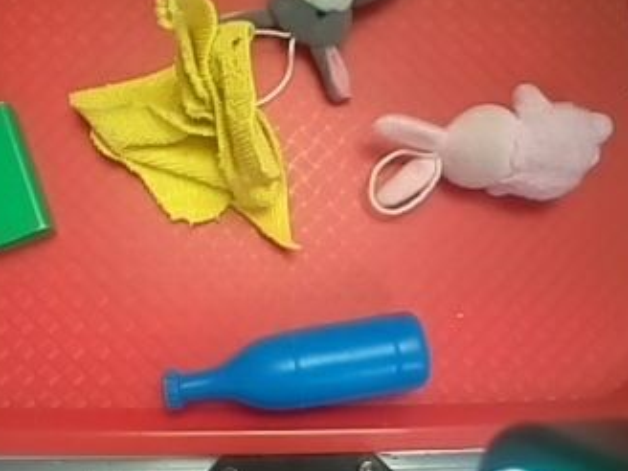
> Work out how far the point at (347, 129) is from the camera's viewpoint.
It's 28.9 cm away.
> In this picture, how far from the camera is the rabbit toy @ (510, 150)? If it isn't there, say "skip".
Estimated at 26.1 cm.
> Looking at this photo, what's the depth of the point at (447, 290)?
It's about 28.2 cm away.
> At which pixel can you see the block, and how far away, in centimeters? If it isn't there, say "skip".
(0, 179), 26.2 cm
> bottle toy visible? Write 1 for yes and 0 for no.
1
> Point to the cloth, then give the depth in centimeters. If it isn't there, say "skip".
(198, 121), 26.2 cm
